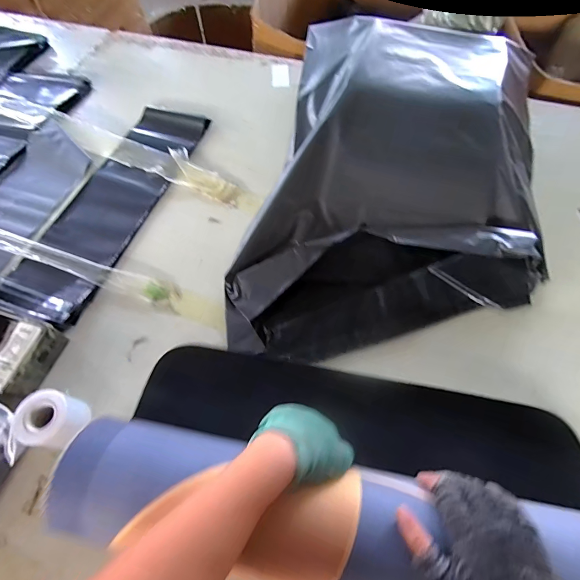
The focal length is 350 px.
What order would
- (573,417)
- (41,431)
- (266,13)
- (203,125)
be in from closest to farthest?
(41,431) < (573,417) < (203,125) < (266,13)

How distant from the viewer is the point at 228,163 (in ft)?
2.460

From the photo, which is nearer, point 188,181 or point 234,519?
point 234,519

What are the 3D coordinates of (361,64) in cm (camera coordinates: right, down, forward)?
(13.6, -42.7, 65.5)

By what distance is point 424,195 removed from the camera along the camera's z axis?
59.1 cm

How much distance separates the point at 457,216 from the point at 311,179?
0.257m

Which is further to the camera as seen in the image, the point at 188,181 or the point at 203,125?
the point at 203,125

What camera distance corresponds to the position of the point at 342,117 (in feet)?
2.027

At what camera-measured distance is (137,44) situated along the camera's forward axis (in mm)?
959

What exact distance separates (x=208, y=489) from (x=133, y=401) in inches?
10.00

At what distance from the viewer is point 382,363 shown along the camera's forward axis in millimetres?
522

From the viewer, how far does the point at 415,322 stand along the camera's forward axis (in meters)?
0.537

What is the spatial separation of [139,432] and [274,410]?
0.532 ft

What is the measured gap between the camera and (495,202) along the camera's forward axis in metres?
0.555

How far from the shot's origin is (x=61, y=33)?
1008 mm

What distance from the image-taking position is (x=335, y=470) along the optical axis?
0.351 m

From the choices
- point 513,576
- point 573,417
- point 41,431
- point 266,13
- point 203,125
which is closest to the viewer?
point 513,576

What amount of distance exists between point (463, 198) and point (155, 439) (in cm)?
58.0

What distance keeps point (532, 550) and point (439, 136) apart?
0.563 metres

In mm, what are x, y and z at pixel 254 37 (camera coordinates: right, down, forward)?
(-106, -761, 1044)

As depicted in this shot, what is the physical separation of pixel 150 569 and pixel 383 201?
1.872 feet

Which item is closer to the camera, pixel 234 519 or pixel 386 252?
pixel 234 519

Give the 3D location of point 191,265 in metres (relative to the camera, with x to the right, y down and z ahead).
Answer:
(-0.175, -0.043, 0.616)
